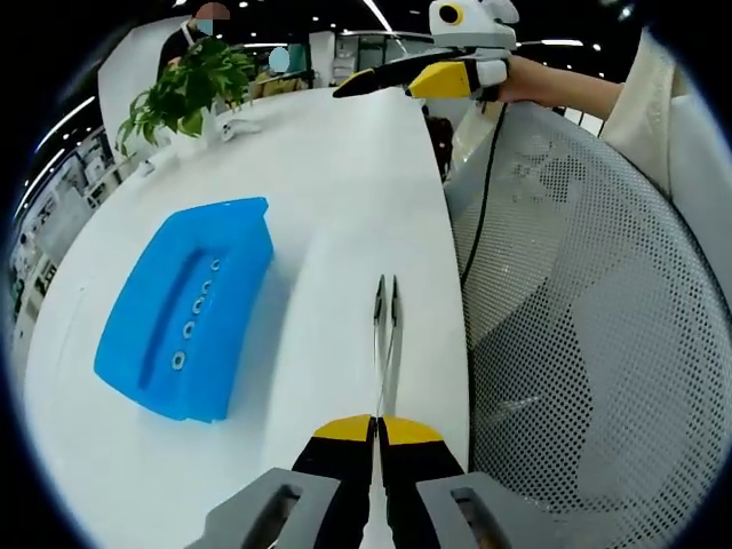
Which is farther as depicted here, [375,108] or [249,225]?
[375,108]

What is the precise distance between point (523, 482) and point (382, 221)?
24.7cm

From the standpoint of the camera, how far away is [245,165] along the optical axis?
325 millimetres

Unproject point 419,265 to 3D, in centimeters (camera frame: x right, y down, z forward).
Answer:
(3.3, -2.7, 20.0)

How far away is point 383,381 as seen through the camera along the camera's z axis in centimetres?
14.4

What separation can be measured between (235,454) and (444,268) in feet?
0.70

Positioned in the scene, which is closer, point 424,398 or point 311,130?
point 424,398

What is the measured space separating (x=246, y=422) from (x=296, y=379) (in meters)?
0.05

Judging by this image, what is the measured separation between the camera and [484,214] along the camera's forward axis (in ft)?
0.72

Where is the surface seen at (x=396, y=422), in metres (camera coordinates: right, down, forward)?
(0.007, 0.054, 0.096)

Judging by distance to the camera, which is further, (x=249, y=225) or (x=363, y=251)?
(x=363, y=251)

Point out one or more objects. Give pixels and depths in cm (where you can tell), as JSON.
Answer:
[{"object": "mesh chair", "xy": [573, 287]}, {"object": "tweezers", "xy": [396, 310], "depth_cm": 17.4}]

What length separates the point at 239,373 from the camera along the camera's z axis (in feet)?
0.46

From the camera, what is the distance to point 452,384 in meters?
0.14

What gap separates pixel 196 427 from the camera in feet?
0.37

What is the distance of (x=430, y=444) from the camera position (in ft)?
0.26

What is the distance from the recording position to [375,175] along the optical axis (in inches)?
11.45

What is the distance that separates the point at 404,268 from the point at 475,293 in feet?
0.21
